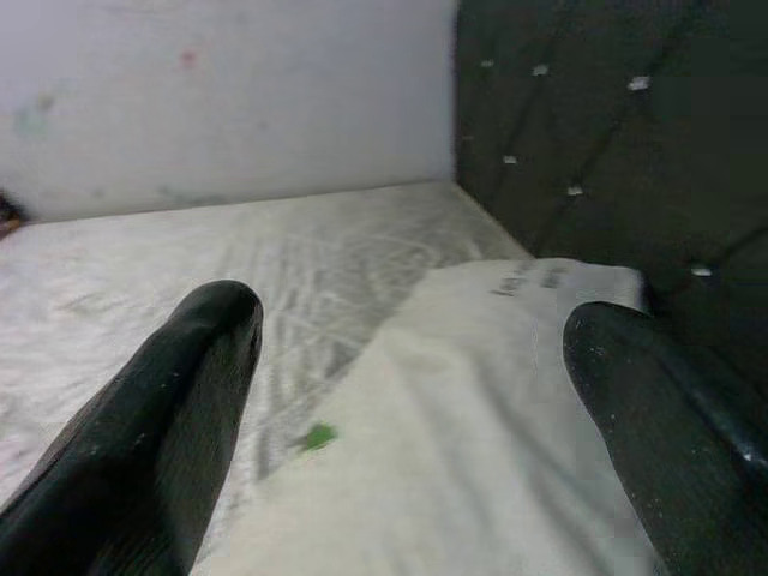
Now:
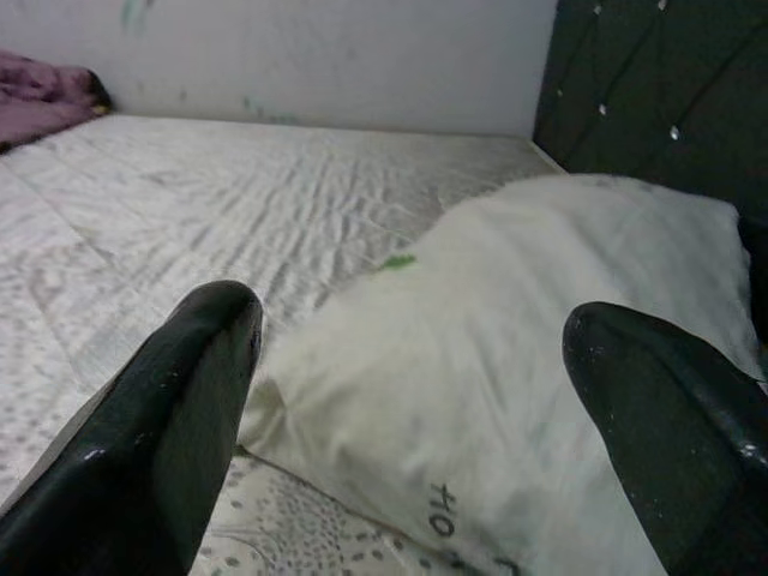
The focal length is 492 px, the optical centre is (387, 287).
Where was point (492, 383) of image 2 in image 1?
out of view
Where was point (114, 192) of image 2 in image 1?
[34, 336]
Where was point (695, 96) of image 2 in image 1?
[586, 160]
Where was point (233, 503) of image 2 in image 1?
out of view
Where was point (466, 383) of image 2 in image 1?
out of view
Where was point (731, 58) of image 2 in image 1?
[609, 129]
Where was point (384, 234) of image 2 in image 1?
[319, 337]
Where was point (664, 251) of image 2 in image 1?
[571, 379]
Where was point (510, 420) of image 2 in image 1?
out of view
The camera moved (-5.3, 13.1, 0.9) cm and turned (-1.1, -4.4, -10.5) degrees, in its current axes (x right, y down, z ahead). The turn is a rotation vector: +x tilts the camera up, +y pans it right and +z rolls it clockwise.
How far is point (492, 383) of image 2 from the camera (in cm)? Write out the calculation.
Match in image 1: out of view, so can't triangulate
Depth by eye ≈ 28.2 cm
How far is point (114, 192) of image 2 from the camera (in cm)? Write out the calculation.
Match in image 1: (34, 336)
Lens distortion: small
With the camera's turn undone = (34, 336) rotated by (1.1, 4.4, 10.5) degrees = (86, 266)
Disparity in y = 266 − 192 = 74 px
Pixels from centre = 266 − 287 = -21 px
Depth = (focal length × move down − pixels from centre × move ahead) ÷ disparity = (492 × 13.1 − (-21) × 0.9) ÷ 74 = (6445.2 − (-18.9)) ÷ 74 = 6464.1 ÷ 74 = 87.4 cm
